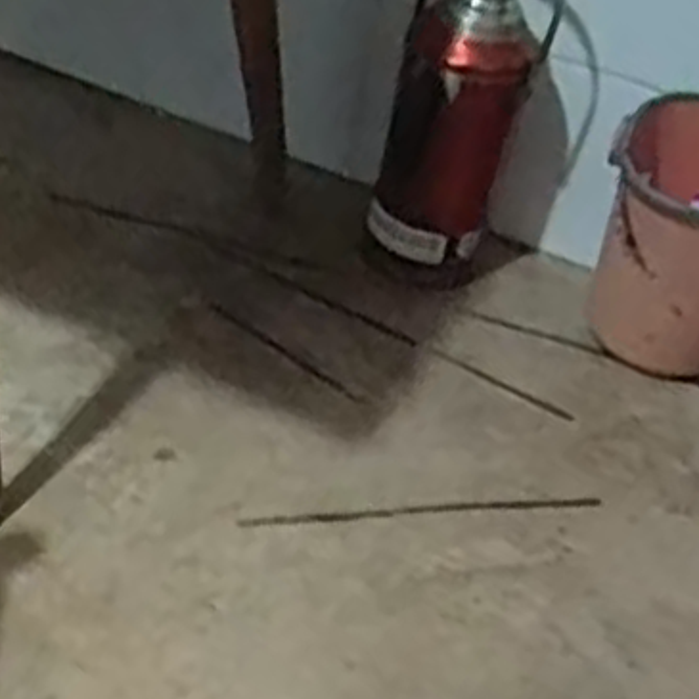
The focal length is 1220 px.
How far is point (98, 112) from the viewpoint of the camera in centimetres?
166.3

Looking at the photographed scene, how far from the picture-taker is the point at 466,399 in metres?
1.406

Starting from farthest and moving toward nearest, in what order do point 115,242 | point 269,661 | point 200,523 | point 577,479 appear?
point 115,242
point 577,479
point 200,523
point 269,661

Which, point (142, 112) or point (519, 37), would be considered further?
point (142, 112)

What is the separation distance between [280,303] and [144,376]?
20.0 centimetres

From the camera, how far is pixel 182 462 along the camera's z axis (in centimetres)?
127.6

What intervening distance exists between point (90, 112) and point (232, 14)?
1.066ft

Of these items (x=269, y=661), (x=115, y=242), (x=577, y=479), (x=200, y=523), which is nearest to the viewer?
(x=269, y=661)

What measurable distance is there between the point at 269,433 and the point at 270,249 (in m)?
0.307

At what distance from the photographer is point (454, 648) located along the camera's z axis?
1157mm

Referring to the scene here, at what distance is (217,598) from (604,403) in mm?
559

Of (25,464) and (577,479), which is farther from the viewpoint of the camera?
(577,479)

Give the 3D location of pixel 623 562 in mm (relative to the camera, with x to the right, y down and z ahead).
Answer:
(290, 226, 1296)

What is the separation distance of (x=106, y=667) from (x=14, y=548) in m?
0.164

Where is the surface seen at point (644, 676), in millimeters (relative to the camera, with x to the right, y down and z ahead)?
(290, 322, 1193)

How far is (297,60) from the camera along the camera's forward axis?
1.704 m

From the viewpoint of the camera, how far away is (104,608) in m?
1.119

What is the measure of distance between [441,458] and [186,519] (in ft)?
0.948

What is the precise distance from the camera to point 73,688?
1.044m

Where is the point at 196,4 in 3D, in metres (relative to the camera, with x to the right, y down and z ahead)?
(-0.178, -0.397, 1.447)

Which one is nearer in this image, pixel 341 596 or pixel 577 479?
pixel 341 596

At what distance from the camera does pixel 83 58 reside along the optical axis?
5.477ft

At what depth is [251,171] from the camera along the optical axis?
157.9cm
